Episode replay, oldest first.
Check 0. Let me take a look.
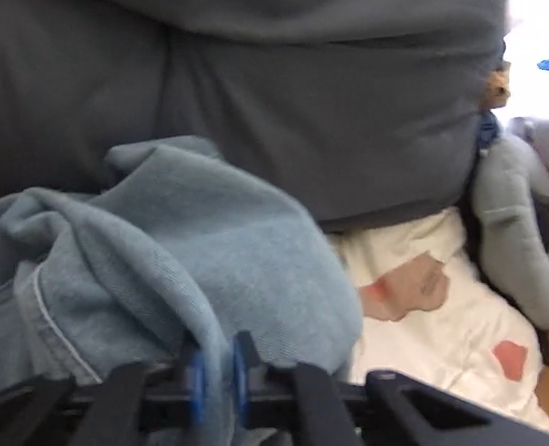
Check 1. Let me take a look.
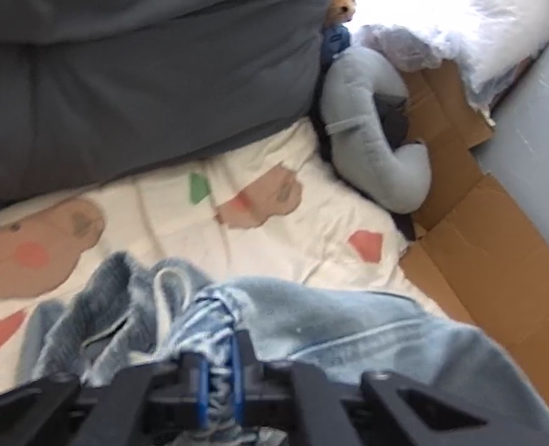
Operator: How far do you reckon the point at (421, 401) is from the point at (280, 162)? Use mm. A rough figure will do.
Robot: Best guess: 609 millimeters.
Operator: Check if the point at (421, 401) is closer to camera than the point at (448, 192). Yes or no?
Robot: yes
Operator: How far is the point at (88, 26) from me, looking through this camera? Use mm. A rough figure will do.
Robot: 379 millimeters or so.
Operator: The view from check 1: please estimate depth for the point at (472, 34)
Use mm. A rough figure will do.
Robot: Depth: 711 millimeters.
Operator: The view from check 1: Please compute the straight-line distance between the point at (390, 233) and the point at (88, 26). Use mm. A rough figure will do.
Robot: Somewhere around 551 millimeters.
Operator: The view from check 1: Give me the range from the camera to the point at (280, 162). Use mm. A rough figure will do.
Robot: It's 681 millimeters away.
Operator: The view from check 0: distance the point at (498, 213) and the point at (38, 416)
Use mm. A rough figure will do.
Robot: 567 millimeters or so.
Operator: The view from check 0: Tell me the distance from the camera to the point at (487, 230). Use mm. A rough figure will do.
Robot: About 565 millimeters.
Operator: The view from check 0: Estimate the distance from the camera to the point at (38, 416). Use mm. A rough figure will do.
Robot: Depth: 69 millimeters.
